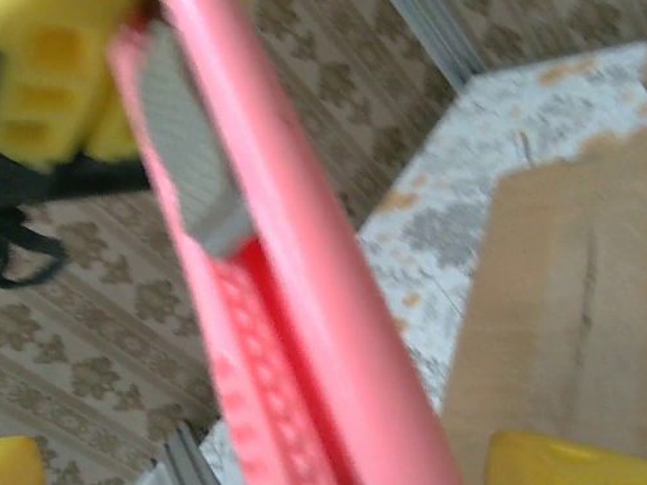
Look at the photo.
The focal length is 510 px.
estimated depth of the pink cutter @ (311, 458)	2.7 inches
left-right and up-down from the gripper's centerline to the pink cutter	Right by 0.2 inches; up by 0.8 inches
